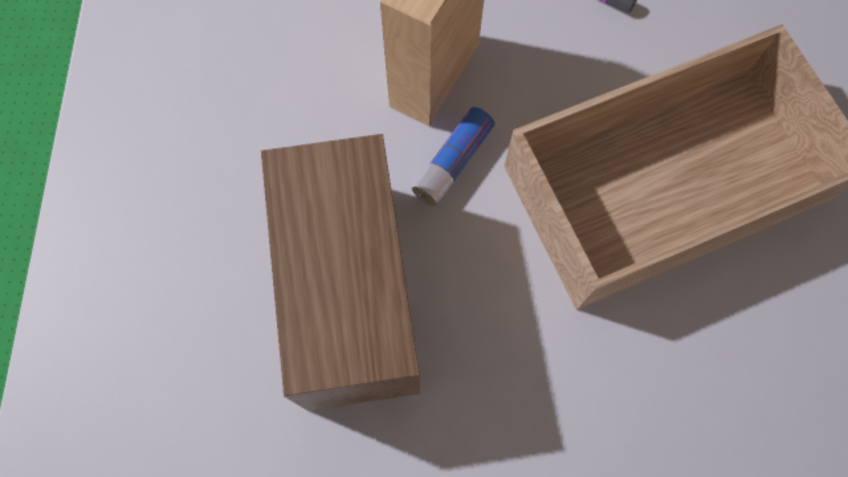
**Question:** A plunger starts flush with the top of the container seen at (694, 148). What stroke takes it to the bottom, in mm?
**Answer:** 36

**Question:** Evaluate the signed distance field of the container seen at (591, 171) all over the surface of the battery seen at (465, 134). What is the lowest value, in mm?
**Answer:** 14

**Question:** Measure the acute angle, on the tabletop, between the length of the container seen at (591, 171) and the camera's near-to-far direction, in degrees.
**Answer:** 67

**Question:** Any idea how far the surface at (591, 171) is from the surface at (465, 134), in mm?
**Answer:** 62

